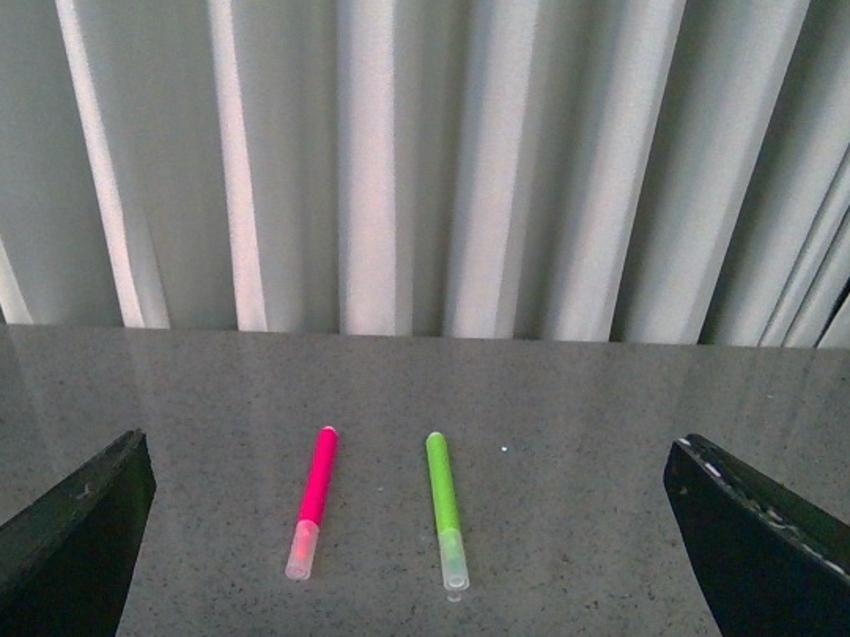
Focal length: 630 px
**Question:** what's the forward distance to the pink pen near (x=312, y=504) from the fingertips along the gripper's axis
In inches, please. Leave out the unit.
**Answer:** 9.1

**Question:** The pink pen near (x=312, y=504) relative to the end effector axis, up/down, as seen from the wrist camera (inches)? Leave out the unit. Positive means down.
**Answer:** 10.3

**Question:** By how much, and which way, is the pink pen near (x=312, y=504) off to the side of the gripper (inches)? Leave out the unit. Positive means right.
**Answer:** -1.3

